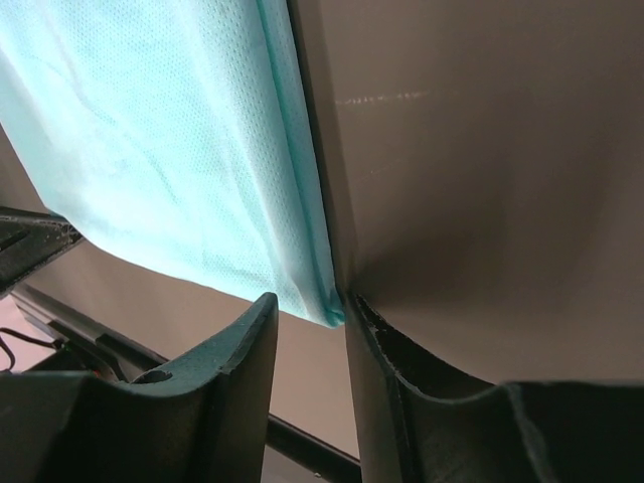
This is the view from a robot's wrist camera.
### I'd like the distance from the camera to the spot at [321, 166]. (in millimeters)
approx. 129mm

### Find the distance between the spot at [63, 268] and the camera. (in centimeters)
approx. 38.3cm

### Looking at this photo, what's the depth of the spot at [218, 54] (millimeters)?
approx. 116mm

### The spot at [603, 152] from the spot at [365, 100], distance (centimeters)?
approx. 5.7cm

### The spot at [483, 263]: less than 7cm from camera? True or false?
false

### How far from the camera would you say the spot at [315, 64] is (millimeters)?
approx. 111mm

